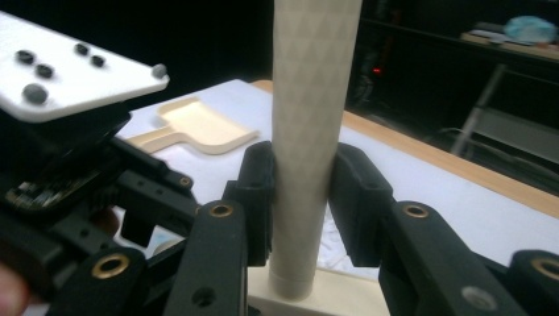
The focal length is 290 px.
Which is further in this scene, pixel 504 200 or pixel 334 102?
pixel 504 200

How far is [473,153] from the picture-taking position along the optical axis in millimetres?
1648

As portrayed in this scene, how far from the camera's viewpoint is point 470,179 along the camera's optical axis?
1.501 feet

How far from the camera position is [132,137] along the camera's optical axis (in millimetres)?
409

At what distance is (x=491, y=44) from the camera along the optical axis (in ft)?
3.255

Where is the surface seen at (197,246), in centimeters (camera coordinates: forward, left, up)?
(6.0, 1.7, -1.9)

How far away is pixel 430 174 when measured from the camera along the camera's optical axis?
0.436m

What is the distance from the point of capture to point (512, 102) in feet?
4.603

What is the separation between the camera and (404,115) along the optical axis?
6.136ft

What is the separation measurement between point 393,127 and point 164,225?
1922mm

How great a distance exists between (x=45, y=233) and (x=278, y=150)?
98mm

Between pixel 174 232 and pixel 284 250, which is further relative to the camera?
pixel 174 232

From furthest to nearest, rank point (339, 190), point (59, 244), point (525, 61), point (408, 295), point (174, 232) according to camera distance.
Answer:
point (525, 61)
point (174, 232)
point (59, 244)
point (339, 190)
point (408, 295)

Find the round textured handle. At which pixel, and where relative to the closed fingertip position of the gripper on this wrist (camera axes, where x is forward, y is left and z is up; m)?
(310, 132), offset (-0.028, 0.000, 0.014)

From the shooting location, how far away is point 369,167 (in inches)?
3.37

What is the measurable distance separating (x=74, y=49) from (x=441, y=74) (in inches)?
72.73

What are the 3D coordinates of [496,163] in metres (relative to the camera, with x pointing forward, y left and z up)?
(1.606, -1.228, -0.035)

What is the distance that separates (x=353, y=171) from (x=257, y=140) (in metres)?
0.396
